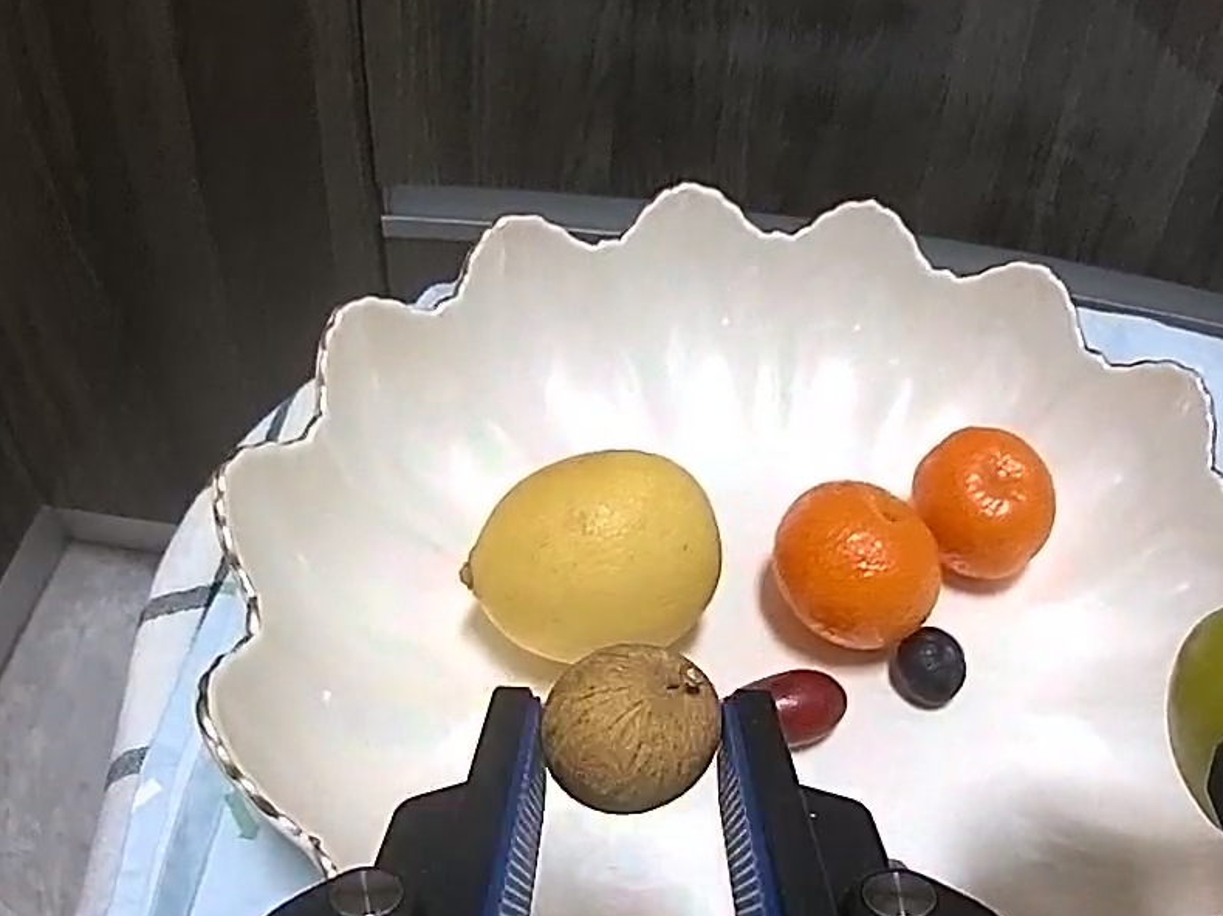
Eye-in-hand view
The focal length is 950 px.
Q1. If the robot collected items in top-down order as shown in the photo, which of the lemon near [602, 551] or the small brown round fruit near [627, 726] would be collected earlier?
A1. the lemon

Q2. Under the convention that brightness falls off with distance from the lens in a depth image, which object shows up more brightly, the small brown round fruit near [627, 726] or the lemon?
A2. the small brown round fruit

